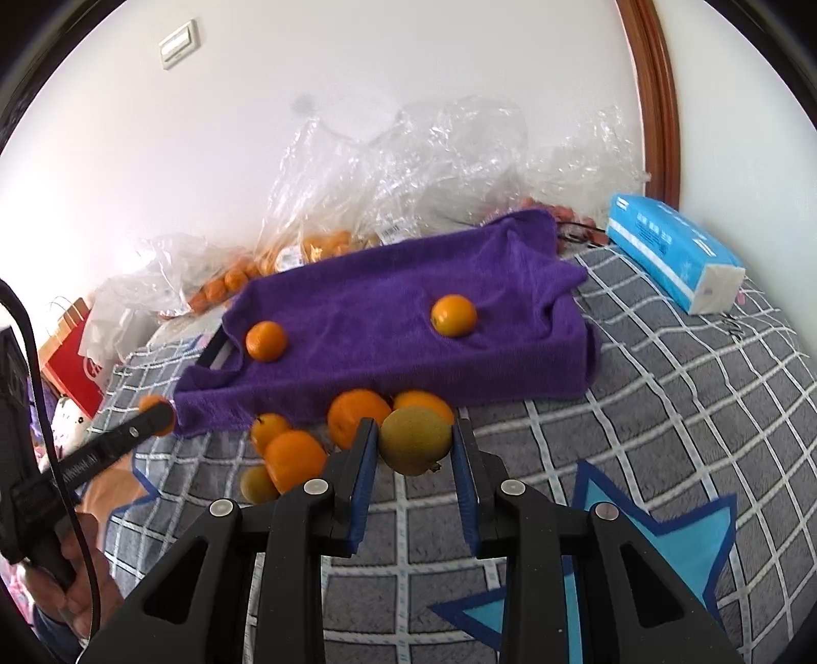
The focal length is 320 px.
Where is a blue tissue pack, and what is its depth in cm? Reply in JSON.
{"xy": [651, 240], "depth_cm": 23.1}
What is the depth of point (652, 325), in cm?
19.9
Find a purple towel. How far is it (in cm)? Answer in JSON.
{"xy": [356, 316], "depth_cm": 30.3}
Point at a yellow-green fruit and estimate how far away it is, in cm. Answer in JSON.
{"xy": [415, 436], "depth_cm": 10.2}
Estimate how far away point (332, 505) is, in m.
0.07
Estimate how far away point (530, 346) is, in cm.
17.9
